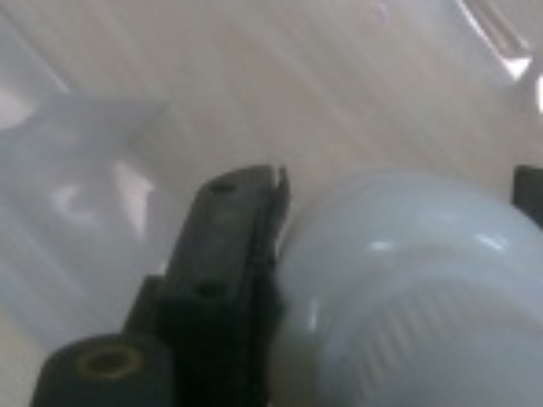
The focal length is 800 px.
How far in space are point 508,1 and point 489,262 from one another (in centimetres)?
14.1

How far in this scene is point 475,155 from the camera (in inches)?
8.08

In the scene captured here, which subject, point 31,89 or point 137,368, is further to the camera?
point 31,89

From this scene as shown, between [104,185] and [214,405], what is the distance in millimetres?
140

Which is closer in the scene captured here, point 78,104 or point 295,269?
point 295,269

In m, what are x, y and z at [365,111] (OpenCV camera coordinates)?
(0.024, -0.024, 0.205)

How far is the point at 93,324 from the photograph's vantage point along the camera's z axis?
0.215 metres

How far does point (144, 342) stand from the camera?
75 mm

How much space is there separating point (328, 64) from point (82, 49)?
0.063 metres

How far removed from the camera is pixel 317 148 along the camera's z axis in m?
0.207

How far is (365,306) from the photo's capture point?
0.074 m

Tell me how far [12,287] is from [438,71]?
0.125 meters

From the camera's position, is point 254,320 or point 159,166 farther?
point 159,166

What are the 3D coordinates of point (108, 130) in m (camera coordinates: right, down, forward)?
(-0.042, -0.019, 0.208)

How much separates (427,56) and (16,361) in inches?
5.31

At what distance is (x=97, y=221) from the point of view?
0.694ft

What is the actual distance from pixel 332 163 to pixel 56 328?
0.279ft

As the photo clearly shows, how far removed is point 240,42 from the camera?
203 millimetres

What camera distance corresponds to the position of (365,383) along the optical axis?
0.068 meters

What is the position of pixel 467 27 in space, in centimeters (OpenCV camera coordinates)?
(5.0, -4.5, 20.0)

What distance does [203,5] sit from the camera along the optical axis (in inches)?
7.95
